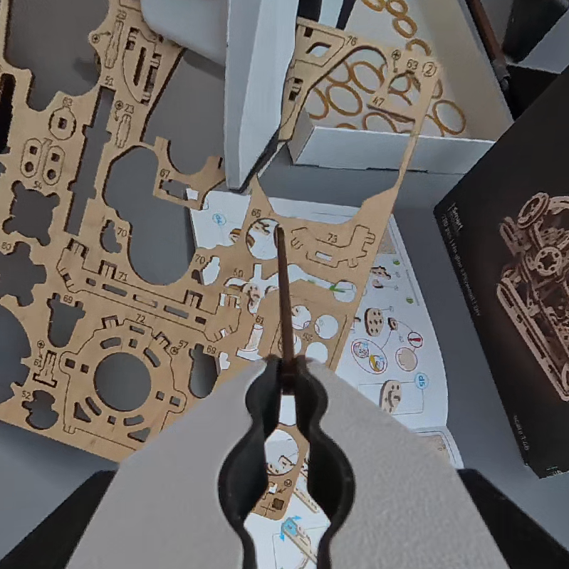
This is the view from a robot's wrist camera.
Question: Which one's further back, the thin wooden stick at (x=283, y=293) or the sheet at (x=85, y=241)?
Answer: the sheet

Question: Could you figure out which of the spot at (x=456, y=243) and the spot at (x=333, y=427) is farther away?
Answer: the spot at (x=456, y=243)

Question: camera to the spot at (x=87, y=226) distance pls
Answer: 238 mm

